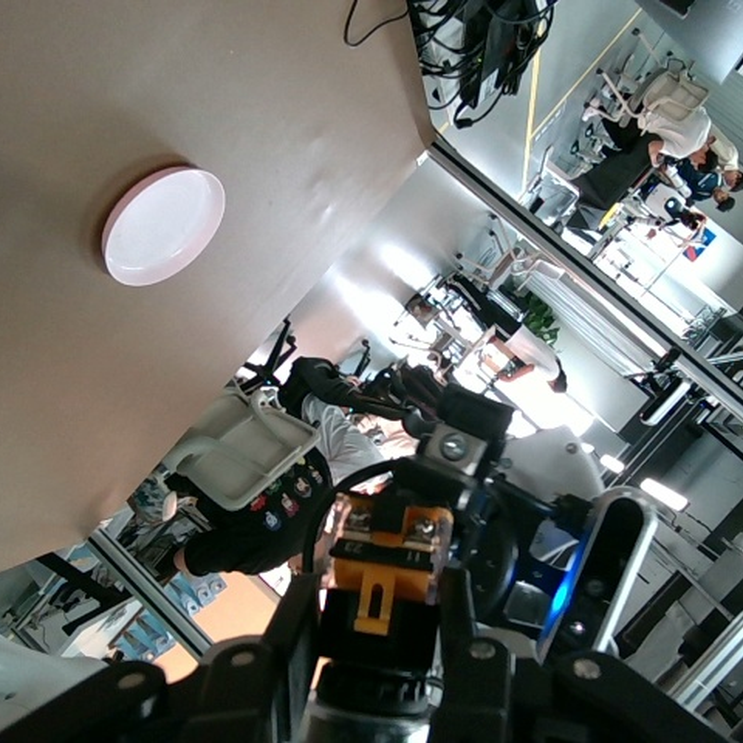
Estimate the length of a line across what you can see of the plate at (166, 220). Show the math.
Real size ~ 18.2 cm
Edge pixels: (112, 274), (211, 175)
Size in pixels = sqrt((211 - 112)**2 + (274 - 175)**2) = 140 px
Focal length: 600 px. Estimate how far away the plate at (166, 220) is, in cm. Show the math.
Distance from the camera = focal length * real size / size in pixels = 600 * 18.2 / 140 = 78.0 cm
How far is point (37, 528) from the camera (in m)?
1.13
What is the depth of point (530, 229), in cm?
127.2
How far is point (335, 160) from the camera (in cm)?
104.1
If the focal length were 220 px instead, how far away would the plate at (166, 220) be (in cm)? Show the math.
Distance from the camera = focal length * real size / size in pixels = 220 * 18.2 / 140 = 28.6 cm
